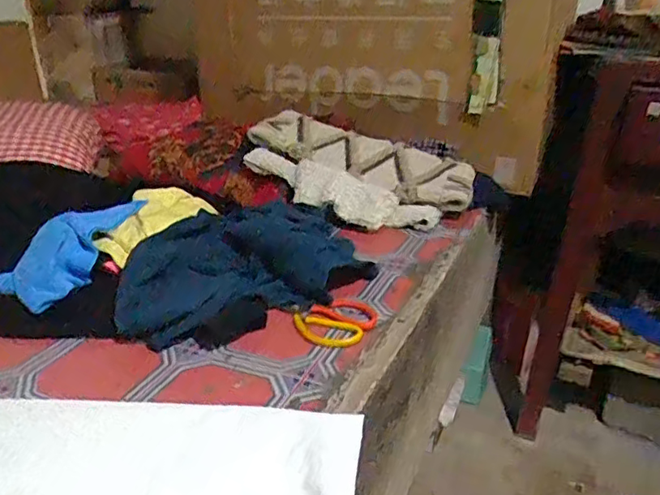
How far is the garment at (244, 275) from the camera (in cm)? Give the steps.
Endpoints: (117, 332), (349, 239)
Actual size ≈ 39.1 cm
Apparent size = √((349 − 117)² + (332 − 239)²) = 250 px
Focal length ≈ 560 px
Depth = focal length × actual size / apparent size = 560 × 39.1 / 250 = 87.6 cm
